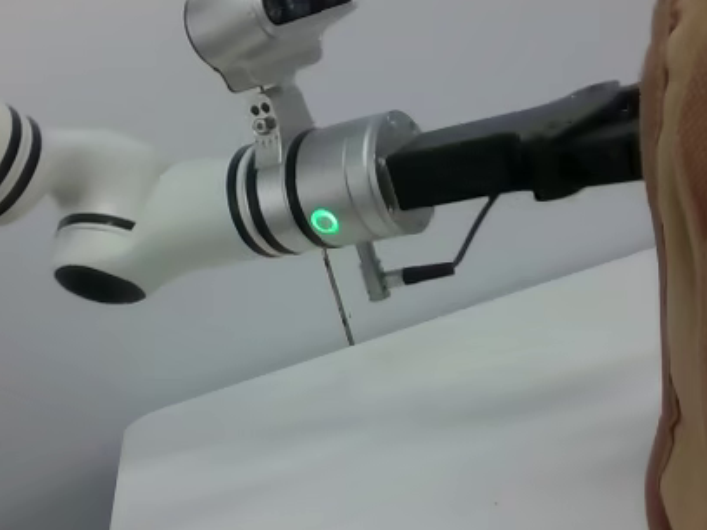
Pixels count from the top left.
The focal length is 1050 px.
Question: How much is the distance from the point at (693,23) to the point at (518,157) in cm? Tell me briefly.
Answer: Around 16.3 centimetres, point to point.

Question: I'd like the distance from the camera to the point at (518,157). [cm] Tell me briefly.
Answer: I'd say 48.6 centimetres.

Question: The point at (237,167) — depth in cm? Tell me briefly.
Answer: Roughly 55.1 centimetres.

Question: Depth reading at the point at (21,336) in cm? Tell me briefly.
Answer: Estimated at 78.9 centimetres.

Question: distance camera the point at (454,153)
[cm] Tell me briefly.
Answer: About 49.8 centimetres from the camera.

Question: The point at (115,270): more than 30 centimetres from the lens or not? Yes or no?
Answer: yes

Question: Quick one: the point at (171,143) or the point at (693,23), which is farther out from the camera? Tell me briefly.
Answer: The more distant is the point at (171,143).

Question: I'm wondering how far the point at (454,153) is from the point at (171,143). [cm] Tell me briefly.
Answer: That's roughly 35.3 centimetres.

